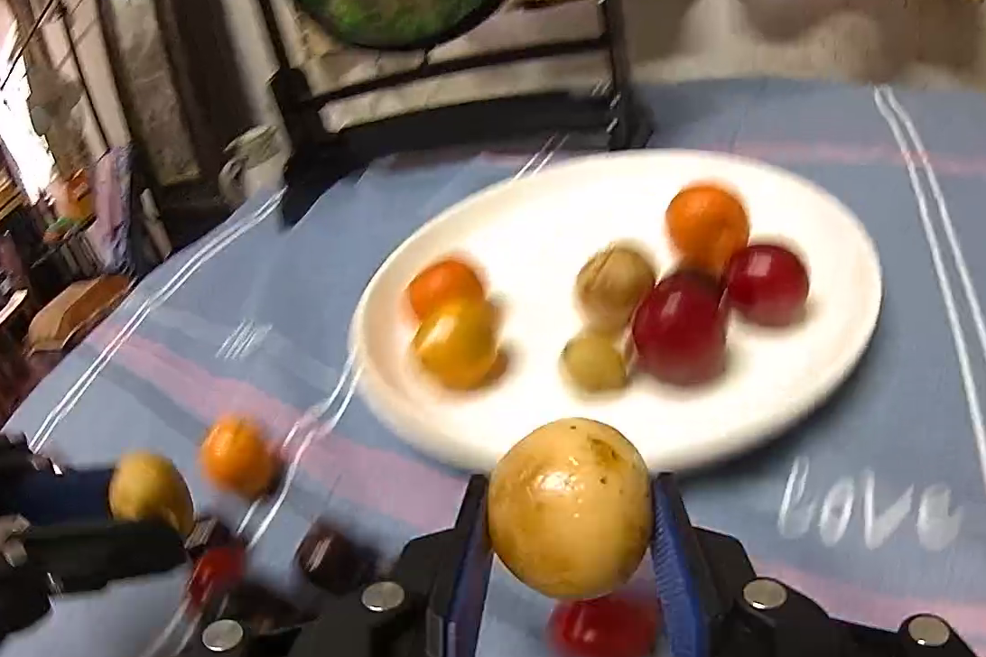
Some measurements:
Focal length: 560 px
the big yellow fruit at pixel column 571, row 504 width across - 1.3 in
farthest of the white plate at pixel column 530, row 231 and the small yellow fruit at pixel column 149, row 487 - The white plate
